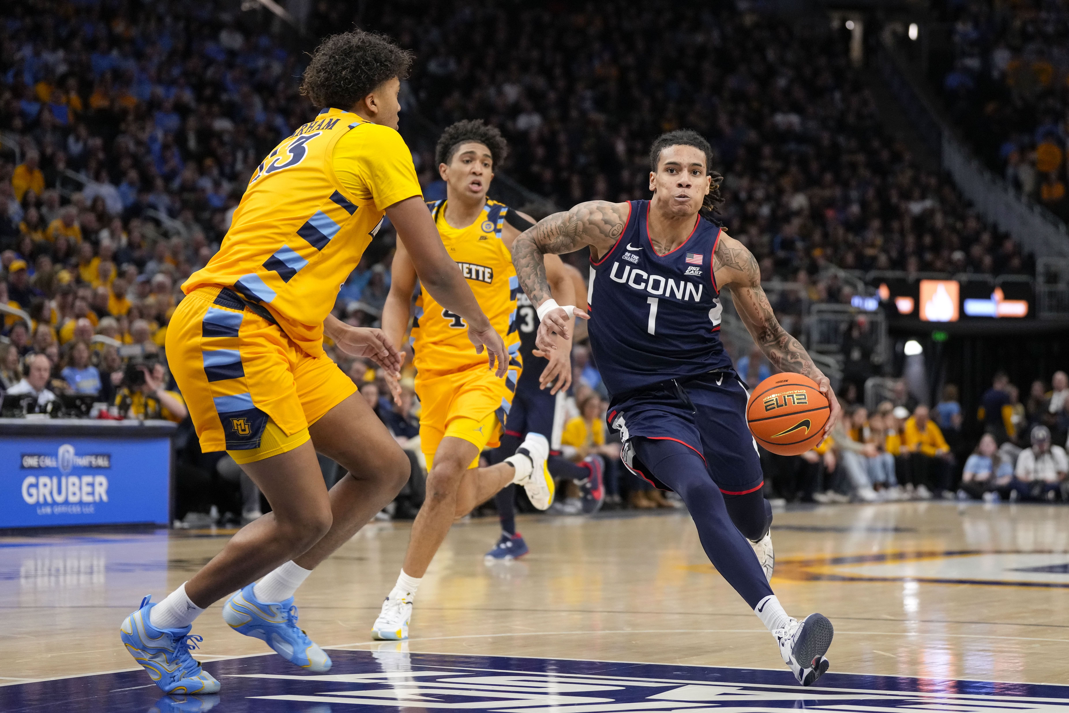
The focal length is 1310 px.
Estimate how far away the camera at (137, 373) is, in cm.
1173.4
